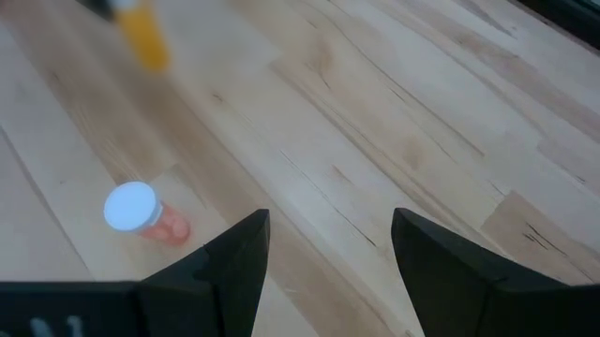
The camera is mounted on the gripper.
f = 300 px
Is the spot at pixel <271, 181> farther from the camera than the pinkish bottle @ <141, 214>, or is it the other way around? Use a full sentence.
Of the spot at pixel <271, 181> and the pinkish bottle @ <141, 214>, the one sitting further away is the spot at pixel <271, 181>.
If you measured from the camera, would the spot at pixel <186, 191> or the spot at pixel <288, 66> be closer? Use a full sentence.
Depth-wise, of the spot at pixel <186, 191> and the spot at pixel <288, 66>, the nearer is the spot at pixel <186, 191>.
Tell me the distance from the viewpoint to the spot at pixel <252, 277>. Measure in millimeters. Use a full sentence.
The range from the camera to the spot at pixel <252, 277> is 83 mm.
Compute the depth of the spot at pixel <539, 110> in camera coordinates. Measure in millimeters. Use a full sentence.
The spot at pixel <539, 110> appears at a camera distance of 256 mm.
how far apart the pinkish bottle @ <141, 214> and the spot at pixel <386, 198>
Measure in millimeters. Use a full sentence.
The straight-line distance between the pinkish bottle @ <141, 214> and the spot at pixel <386, 198> is 160 mm.
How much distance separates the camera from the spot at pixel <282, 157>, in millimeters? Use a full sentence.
The estimated depth of the spot at pixel <282, 157> from the camera is 236 mm.
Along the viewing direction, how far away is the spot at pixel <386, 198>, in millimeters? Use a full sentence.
The depth at the spot at pixel <386, 198> is 224 mm.
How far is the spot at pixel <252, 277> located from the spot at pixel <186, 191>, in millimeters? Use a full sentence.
A straight line from the spot at pixel <252, 277> to the spot at pixel <186, 191> would be 159 mm long.
